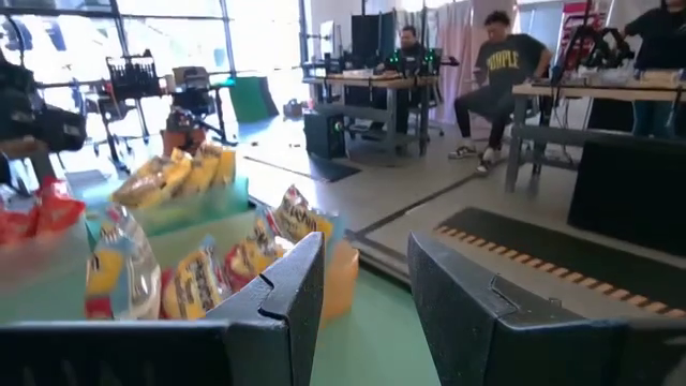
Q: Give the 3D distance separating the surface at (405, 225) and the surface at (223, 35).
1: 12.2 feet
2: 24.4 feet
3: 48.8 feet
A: 1
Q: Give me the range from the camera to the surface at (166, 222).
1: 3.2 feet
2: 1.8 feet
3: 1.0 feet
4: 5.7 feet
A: 2
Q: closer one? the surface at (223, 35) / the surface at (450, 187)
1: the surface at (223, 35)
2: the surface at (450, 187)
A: 2
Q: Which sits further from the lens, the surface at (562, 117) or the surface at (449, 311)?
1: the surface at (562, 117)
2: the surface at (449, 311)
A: 1
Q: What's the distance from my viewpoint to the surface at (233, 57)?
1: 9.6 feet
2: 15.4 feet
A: 2
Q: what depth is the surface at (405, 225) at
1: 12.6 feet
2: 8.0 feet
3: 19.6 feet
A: 2
